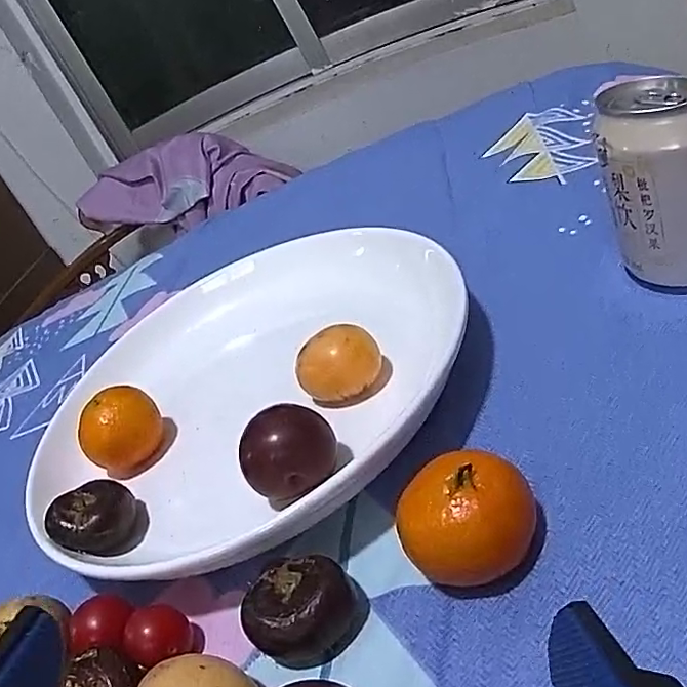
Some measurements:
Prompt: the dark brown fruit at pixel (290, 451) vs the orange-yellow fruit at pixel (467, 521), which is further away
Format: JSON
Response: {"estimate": "dark brown fruit"}

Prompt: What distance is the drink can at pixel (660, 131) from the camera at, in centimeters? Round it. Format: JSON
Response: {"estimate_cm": 21}

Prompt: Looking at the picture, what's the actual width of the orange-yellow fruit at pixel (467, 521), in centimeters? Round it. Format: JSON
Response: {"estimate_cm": 4}

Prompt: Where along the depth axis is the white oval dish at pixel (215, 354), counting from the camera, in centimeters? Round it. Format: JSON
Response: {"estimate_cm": 39}

